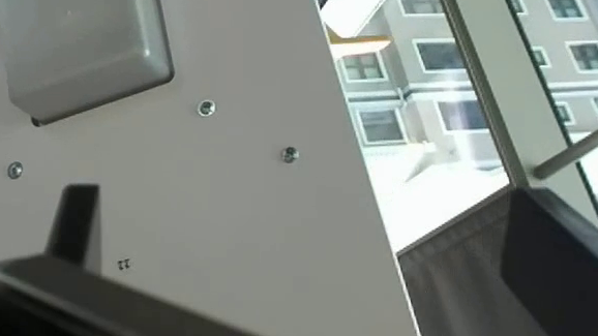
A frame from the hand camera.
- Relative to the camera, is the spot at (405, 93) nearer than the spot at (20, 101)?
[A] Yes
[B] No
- B
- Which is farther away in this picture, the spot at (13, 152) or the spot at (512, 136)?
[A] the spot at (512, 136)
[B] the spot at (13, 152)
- A
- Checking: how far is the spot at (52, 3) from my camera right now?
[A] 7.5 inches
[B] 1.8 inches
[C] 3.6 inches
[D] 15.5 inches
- D
